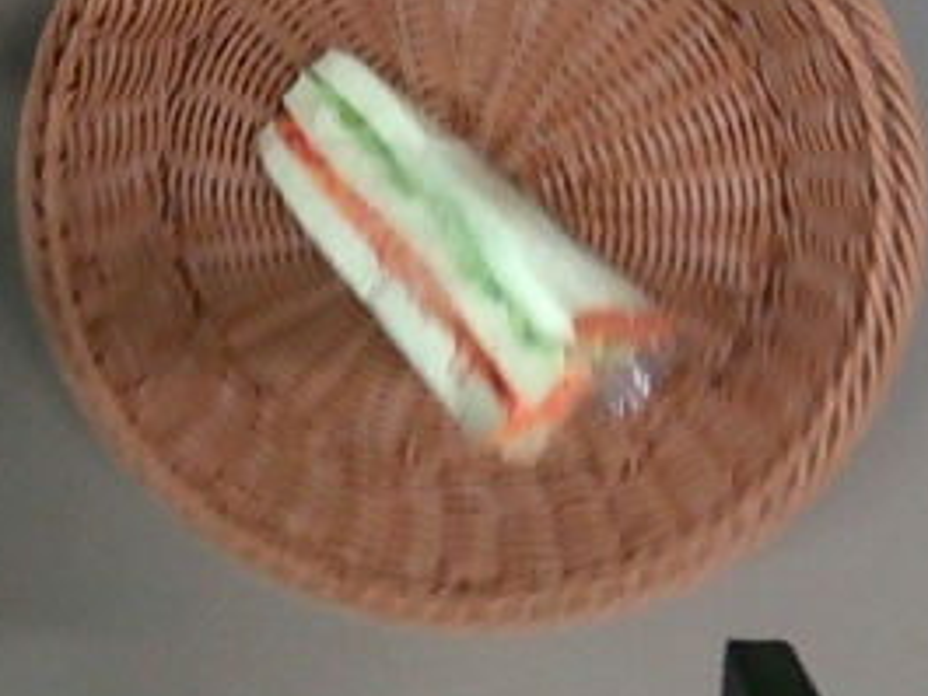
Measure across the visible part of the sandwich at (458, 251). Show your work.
Physical size ~ 6.1 cm
Endpoints: (389, 335), (512, 187)
Size in the image = sqrt((512 - 389)**2 + (335 - 187)**2) = 192 px
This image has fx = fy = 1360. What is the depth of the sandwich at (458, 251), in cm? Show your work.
Depth = focal length * physical size / size in the image = 1360 * 6.1 / 192 = 43.2 cm
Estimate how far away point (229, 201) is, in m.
0.493
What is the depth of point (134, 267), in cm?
48.7
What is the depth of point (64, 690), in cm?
57.5
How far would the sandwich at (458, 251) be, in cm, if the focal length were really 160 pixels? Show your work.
Depth = focal length * physical size / size in the image = 160 * 6.1 / 192 = 5.1 cm
